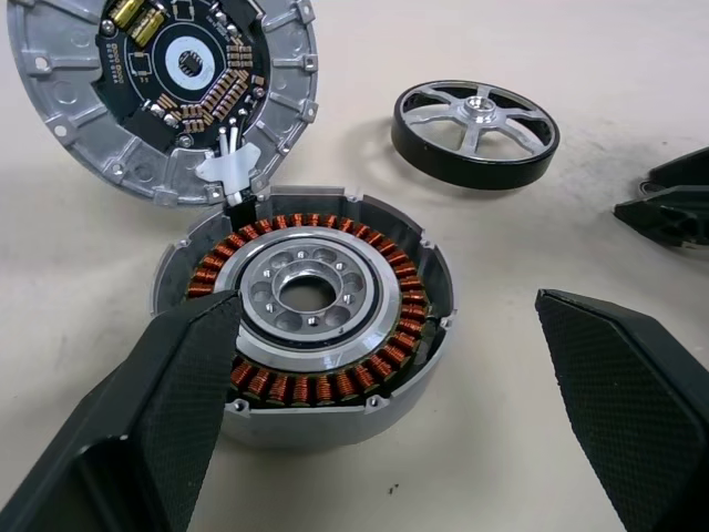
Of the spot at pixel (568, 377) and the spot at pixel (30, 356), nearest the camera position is the spot at pixel (568, 377).
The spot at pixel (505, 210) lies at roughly 20cm from the camera.
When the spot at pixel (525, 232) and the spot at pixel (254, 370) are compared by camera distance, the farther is the spot at pixel (525, 232).
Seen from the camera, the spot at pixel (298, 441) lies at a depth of 11cm.
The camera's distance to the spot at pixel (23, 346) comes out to 13cm.
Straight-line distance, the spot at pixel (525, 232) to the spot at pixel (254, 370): 14cm.
